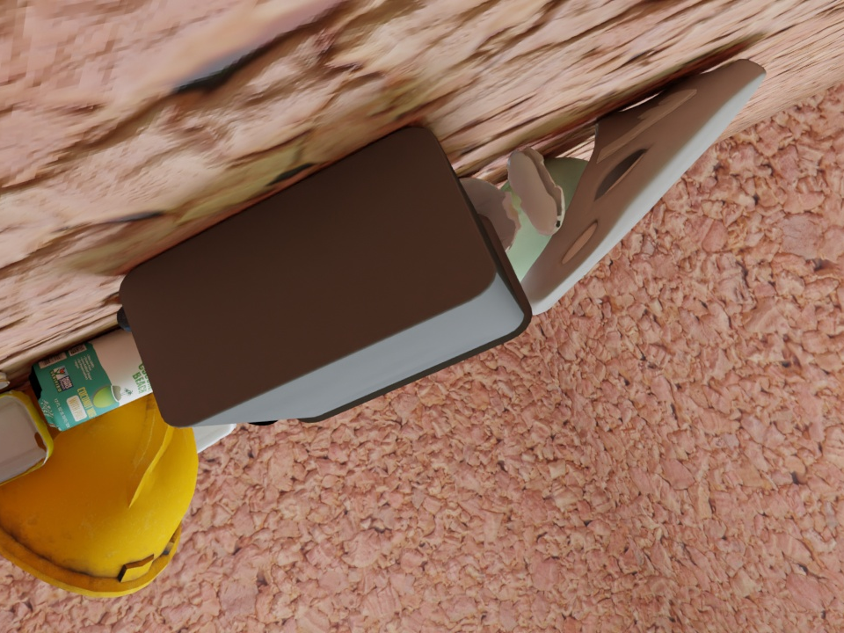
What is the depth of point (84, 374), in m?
0.585
